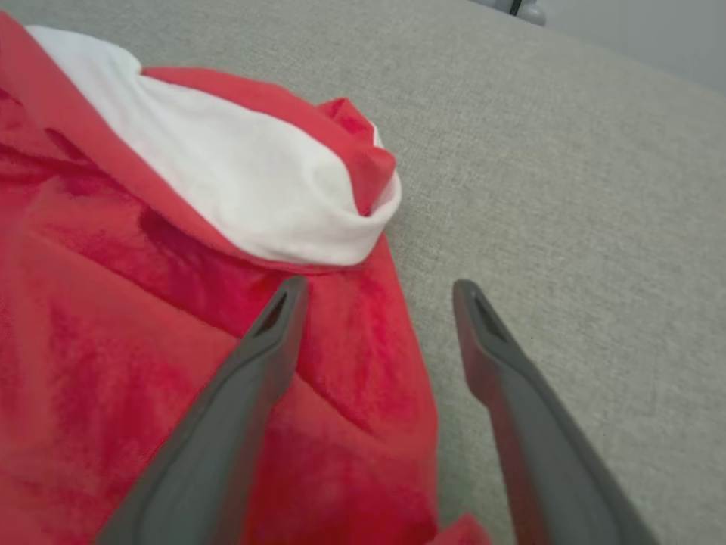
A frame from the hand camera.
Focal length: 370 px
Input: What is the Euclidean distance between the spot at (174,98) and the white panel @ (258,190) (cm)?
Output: About 4.8cm.
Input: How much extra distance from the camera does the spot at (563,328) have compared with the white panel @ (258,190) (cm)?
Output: About 2.5cm.
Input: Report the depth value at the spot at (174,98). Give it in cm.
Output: About 11.9cm.
